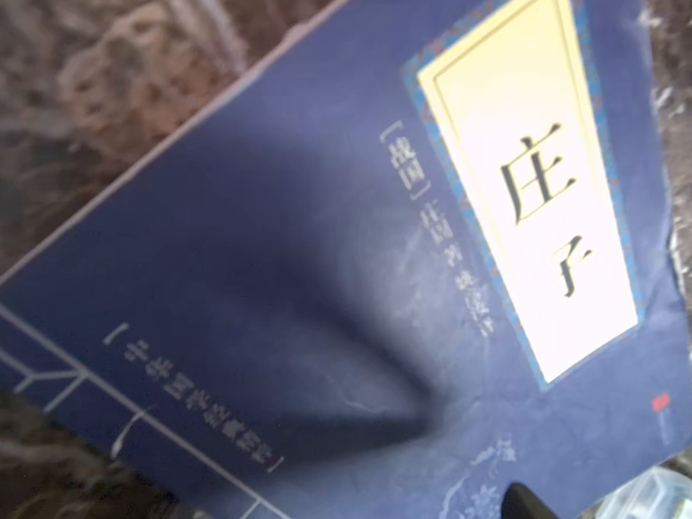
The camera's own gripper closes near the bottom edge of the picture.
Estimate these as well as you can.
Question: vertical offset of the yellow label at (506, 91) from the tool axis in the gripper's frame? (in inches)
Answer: 3.3 inches up

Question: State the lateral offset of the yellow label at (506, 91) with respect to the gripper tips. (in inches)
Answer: 1.3 inches to the right

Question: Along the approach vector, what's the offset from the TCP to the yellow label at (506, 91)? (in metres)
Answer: about 0.020 metres

